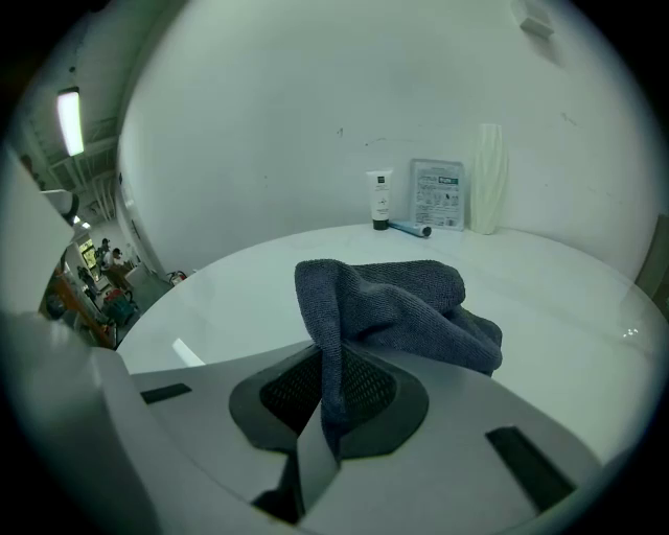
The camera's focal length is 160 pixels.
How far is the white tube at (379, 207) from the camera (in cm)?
30.1
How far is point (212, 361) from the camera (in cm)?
10.8
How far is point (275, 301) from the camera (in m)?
0.17
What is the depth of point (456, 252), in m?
0.20
